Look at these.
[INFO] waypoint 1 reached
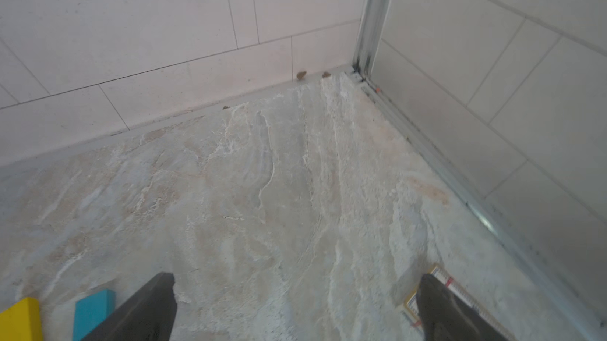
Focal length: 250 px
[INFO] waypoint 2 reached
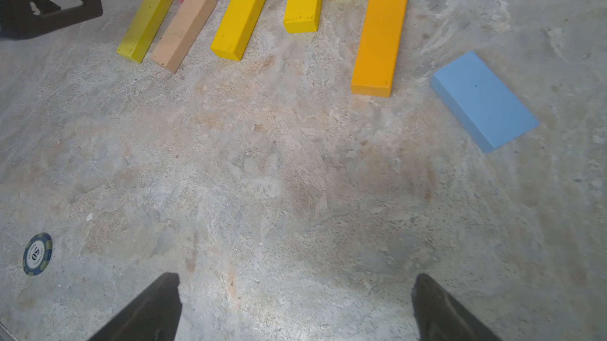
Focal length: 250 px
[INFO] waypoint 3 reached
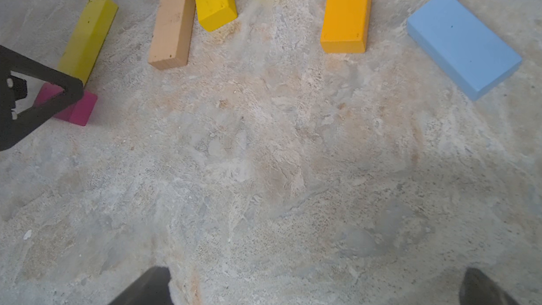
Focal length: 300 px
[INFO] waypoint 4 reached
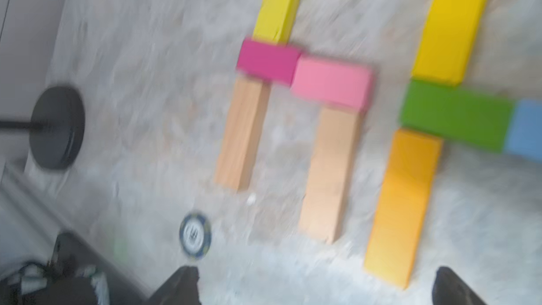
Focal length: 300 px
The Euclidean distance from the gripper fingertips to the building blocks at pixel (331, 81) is 148mm.
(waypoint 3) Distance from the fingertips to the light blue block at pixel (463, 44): 143mm.
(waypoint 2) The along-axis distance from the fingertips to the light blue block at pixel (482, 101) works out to 93mm.
